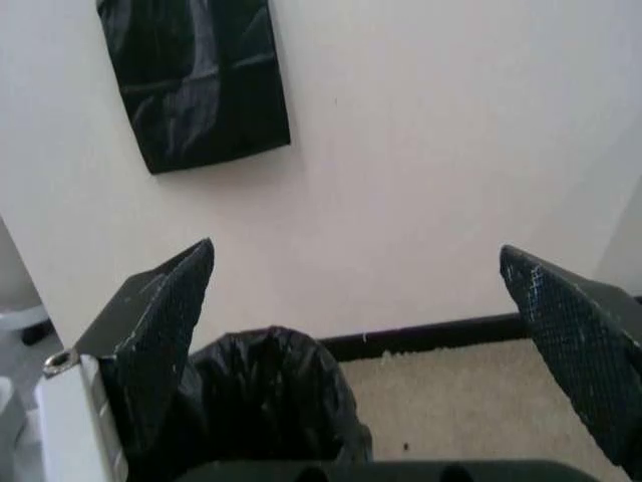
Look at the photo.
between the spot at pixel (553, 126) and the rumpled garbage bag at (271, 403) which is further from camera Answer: The spot at pixel (553, 126).
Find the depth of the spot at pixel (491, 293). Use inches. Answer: Around 26.4 in.
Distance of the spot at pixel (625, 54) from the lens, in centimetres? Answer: Around 50.3 cm.
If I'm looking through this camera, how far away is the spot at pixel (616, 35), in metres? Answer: Around 0.496 m.
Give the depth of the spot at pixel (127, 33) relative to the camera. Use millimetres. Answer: Around 555 mm.
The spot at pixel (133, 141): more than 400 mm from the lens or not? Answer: Yes.
